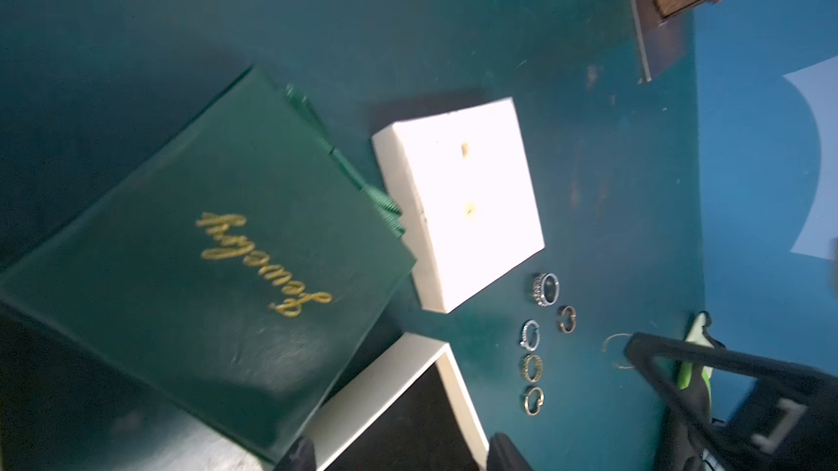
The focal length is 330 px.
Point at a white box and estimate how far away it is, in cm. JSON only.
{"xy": [451, 159], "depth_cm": 15.7}
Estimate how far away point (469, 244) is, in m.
0.165
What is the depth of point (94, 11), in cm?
10.3
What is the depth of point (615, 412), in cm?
30.2
